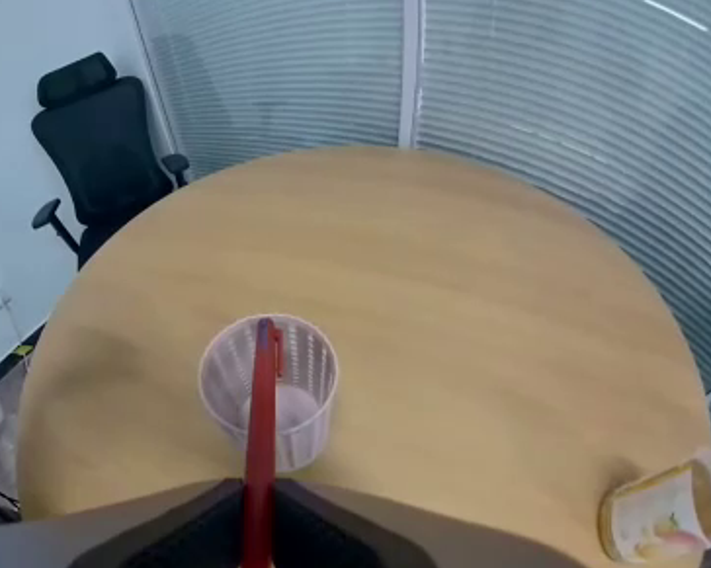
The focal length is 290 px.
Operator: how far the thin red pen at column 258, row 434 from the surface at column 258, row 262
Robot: around 12.0 inches
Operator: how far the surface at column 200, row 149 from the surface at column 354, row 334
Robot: around 49.3 inches
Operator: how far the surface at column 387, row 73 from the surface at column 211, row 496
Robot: around 34.5 inches
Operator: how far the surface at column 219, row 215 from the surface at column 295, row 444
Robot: around 17.1 inches
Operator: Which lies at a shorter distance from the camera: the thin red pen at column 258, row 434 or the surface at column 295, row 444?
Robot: the thin red pen at column 258, row 434
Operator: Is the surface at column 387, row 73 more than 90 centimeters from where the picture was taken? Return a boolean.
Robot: false
